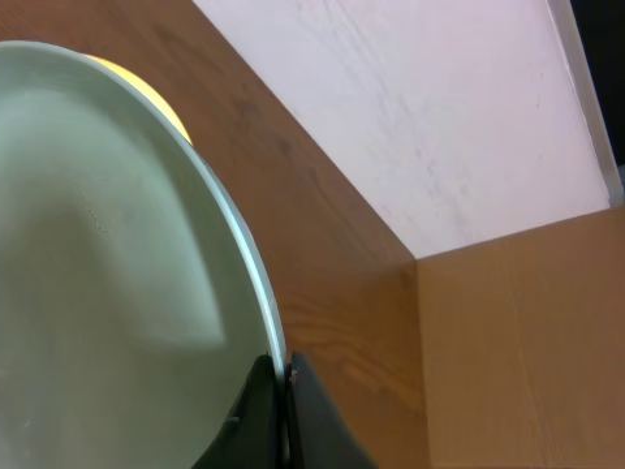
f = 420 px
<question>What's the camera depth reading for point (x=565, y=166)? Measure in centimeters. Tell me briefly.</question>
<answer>73.5 cm from the camera.</answer>
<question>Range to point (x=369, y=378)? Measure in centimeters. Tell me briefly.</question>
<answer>Depth: 64.0 cm.</answer>
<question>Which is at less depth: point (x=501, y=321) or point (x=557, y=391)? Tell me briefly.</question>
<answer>Going with point (x=557, y=391).</answer>
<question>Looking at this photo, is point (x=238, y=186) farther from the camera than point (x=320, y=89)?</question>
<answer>nope</answer>
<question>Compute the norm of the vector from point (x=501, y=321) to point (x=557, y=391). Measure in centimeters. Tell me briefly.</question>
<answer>Somewhere around 14.1 cm.</answer>
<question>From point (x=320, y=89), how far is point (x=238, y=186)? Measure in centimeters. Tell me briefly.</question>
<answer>Roughly 22.8 cm.</answer>
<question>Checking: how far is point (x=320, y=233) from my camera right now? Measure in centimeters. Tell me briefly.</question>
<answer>Roughly 65.4 cm.</answer>
